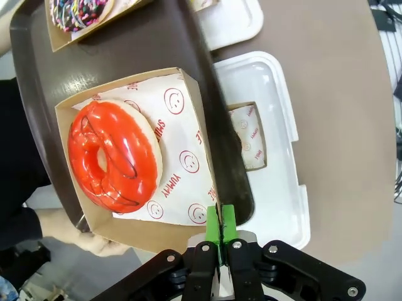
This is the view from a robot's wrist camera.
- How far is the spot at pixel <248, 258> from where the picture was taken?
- 0.090 m
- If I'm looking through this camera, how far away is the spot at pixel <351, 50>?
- 0.343 m
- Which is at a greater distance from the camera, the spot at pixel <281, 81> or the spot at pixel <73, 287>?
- The spot at pixel <73, 287>
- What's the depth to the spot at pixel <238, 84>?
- 0.411 m
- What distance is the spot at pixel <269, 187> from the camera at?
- 0.469 m
